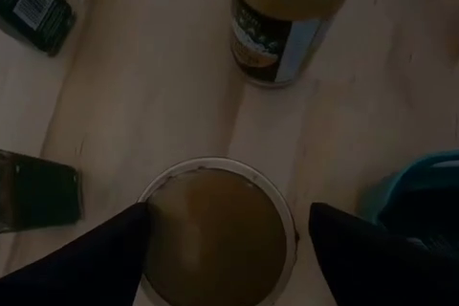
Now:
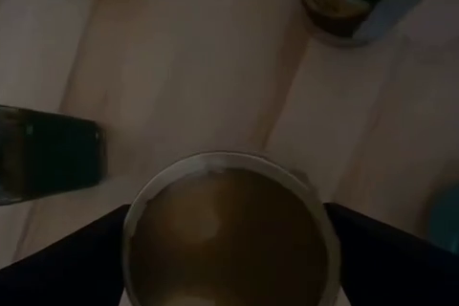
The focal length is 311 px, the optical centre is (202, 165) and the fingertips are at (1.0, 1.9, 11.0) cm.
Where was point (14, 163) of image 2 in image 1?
[7, 197]
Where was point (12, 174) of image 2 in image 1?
[5, 206]
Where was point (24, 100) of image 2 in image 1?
[11, 148]
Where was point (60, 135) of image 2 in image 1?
[43, 173]
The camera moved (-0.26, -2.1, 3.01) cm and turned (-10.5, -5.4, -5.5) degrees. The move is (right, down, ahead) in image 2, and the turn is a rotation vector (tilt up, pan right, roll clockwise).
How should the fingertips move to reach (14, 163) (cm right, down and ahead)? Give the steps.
Same point in image 1: (7, 197)
Lens distortion: small
Without the rotation = (7, 197) rotated by (10.5, 5.4, 5.5) degrees = (46, 123)
Shift in y = 123 - 163 = -40 px
Pixels from centre = 123 - 165 = -42 px
Depth = (focal length * move down - pixels from centre * move ahead) / shift = (311 * (-2.1) - (-42) * 3.01) / (-40) = (-653.1 - (-126.42)) / (-40) = -526.68 / (-40) = 13.2 cm
Right of the camera = (x - centre x) * depth / focal length = (14 - 202) * 13.2 / 311 = -8.0 cm
Down from the camera = (y - centre y) * depth / focal length = (163 - 165) * 13.2 / 311 = -0.1 cm
Offset = (right, down, depth) - fingertips = (-8.0, -0.1, 13.2) - (1.0, 1.9, 11.0) = (-9.0, -2.0, 2.2) cm
Is that point where the fingertips would close? no
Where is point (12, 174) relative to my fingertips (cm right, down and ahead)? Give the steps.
Same point in image 1: (5, 206)
Lens distortion: small
Without the rotation = (5, 206) rotated by (10.5, 5.4, 5.5) degrees = (44, 131)
Shift in y = 131 - 174 = -43 px
Pixels from centre = 131 - 165 = -34 px
Depth = (focal length * move down - pixels from centre * move ahead) / shift = (311 * (-2.1) - (-34) * 3.01) / (-43) = (-653.1 - (-102.34)) / (-43) = -550.76 / (-43) = 12.8 cm
Right of the camera = (x - centre x) * depth / focal length = (12 - 202) * 12.8 / 311 = -7.8 cm
Down from the camera = (y - centre y) * depth / focal length = (174 - 165) * 12.8 / 311 = 0.4 cm
Offset = (right, down, depth) - fingertips = (-7.8, 0.4, 12.8) - (1.0, 1.9, 11.0) = (-8.8, -1.5, 1.8) cm
Is that point where the fingertips would close? no
